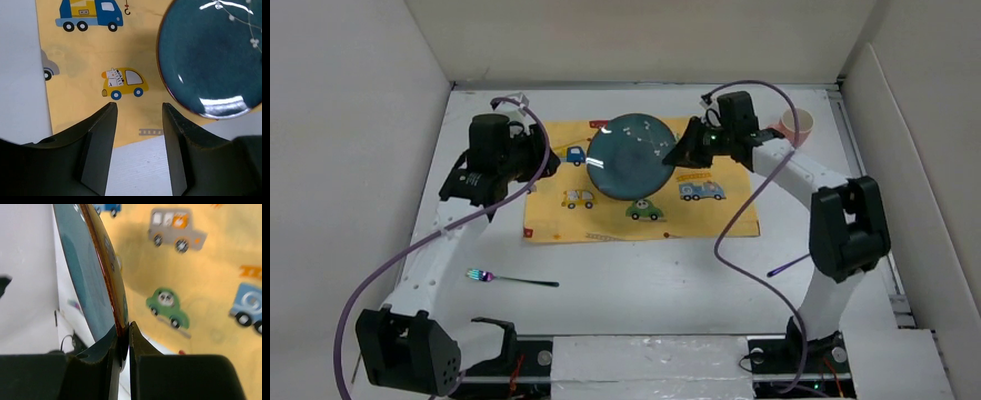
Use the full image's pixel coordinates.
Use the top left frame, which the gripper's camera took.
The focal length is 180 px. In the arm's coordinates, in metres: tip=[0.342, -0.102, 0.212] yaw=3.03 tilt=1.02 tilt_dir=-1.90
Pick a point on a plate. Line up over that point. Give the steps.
Plate: at (224, 41)
Going straight down, the gripper lands at: (105, 104)
Offset right in the image ≈ 0.158 m
Offset up in the image ≈ 0.094 m
Image right, in the arm's axes = (cos(yaw), sin(yaw)) = (cos(3.03), sin(3.03)) = (-0.994, 0.111)
Image up, in the arm's axes = (-sin(yaw), cos(yaw)) = (-0.111, -0.994)
Move = offset right × image right + offset up × image up = 0.158 × (-0.994, 0.111) + 0.094 × (-0.111, -0.994) = (-0.167, -0.076) m
New position = tip + move = (0.342, -0.102) + (-0.167, -0.076) = (0.175, -0.178) m
Distance to move = √((-0.167)² + (-0.076)²) = 0.183 m
Lined up to begin with (within 0.02 m)? 0.183 ≥ 0.02, so no
